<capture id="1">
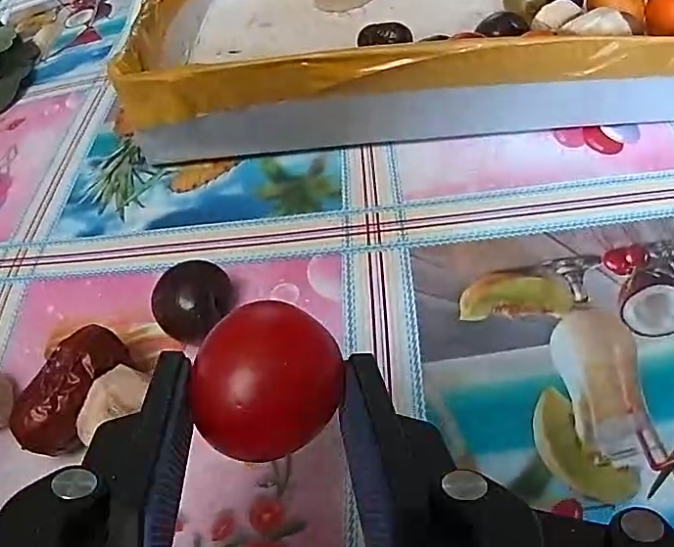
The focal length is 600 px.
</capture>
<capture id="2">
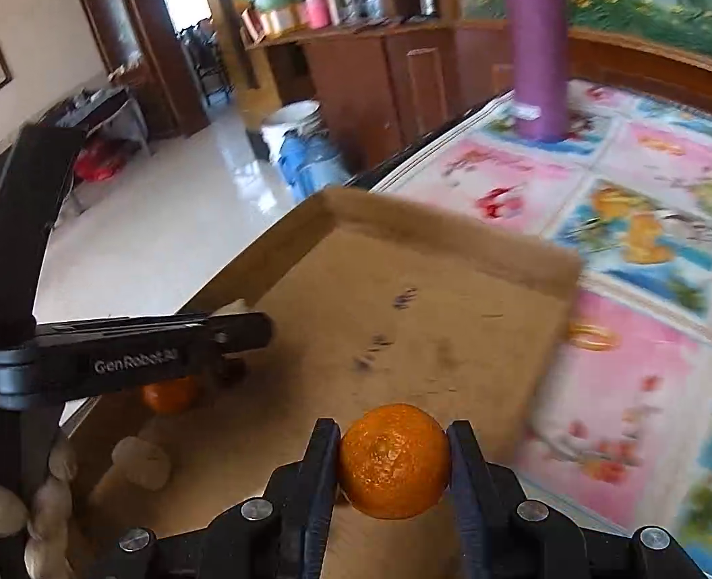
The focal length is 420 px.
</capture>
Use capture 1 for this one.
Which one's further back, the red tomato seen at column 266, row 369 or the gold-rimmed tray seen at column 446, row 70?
gold-rimmed tray
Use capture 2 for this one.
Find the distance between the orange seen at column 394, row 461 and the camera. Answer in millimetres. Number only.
101
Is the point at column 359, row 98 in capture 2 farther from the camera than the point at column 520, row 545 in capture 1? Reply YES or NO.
YES
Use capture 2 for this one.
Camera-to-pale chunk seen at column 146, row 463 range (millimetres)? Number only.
195
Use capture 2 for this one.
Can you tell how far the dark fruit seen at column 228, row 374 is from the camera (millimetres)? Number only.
250
